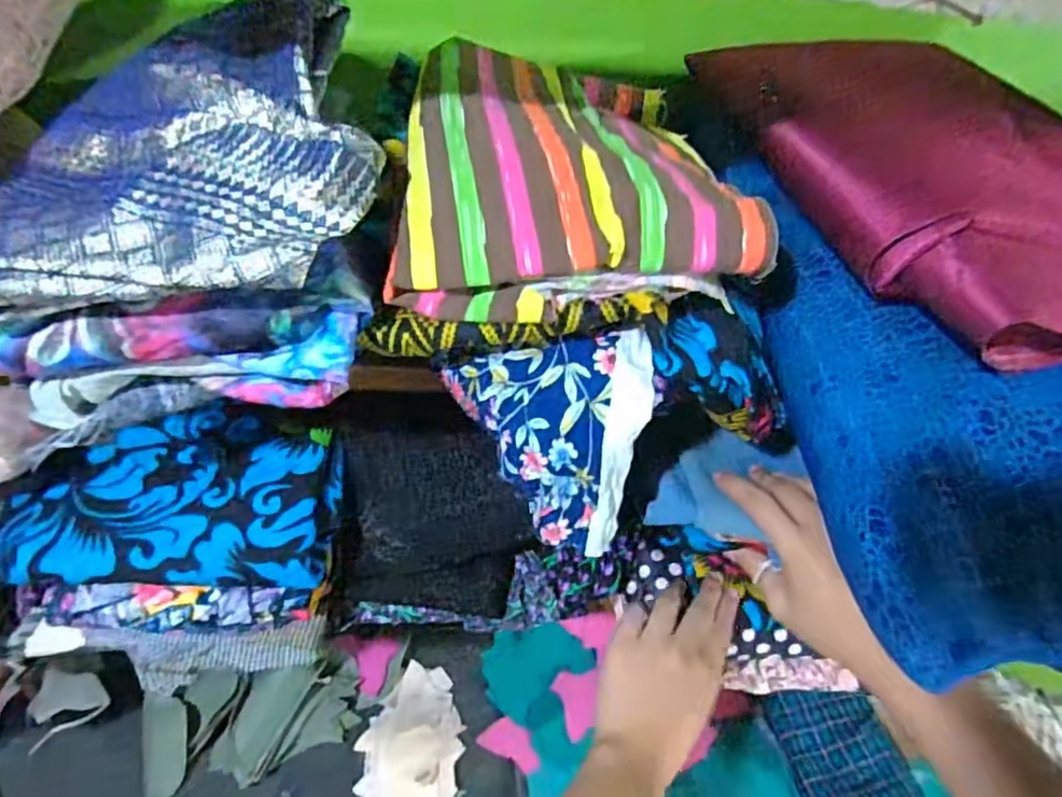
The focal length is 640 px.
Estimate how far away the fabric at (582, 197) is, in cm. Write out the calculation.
Edge pixels: (397, 225), (777, 225)
Physical span: about 23.0 cm
Span in pixels = 777 - 397 = 380 px
Distance = focal length * physical span / span in pixels = 640 * 23.0 / 380 = 38.7 cm
